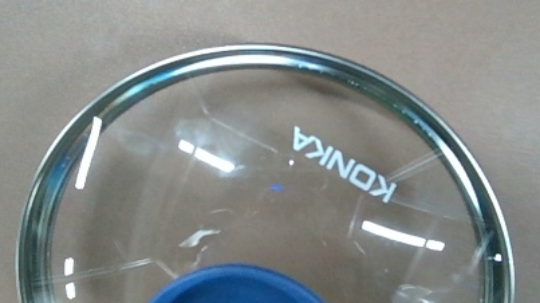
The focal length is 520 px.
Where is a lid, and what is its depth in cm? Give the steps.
Location: (287, 161)
Endpoints: (30, 199), (508, 247)
Size in pixels = sqrt((508 - 30)^2 + (247 - 199)^2) = 480 px
Physical size: about 17.1 cm
Distance from the camera = focal length * physical size / size in pixels = 520 * 17.1 / 480 = 18.5 cm
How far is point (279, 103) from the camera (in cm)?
19.4
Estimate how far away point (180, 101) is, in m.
0.194
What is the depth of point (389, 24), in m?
0.202
